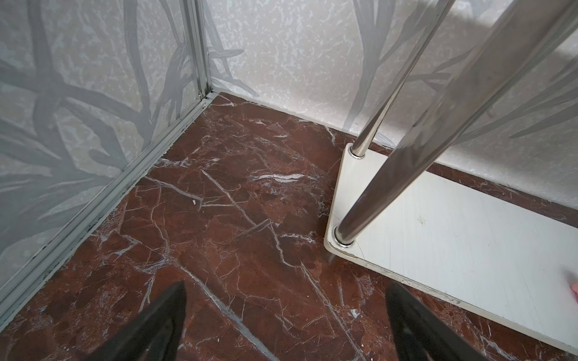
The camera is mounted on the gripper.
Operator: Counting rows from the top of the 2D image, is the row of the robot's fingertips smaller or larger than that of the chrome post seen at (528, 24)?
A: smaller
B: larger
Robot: B
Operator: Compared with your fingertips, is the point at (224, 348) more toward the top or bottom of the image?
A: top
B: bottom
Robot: B
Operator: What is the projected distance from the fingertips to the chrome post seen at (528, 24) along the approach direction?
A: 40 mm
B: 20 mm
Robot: A
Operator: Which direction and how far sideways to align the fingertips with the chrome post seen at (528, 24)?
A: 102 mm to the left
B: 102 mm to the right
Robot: B
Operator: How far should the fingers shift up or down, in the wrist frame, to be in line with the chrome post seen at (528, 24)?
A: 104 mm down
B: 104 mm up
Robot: B
